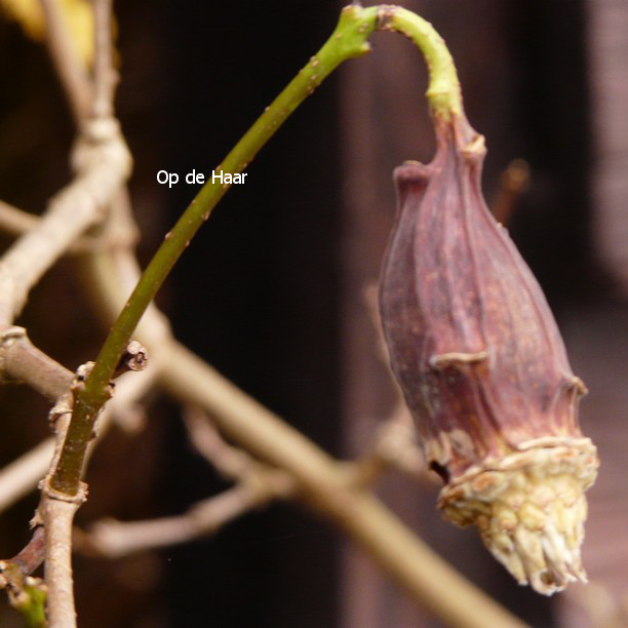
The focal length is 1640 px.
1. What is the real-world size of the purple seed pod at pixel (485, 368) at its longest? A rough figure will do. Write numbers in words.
five centimetres
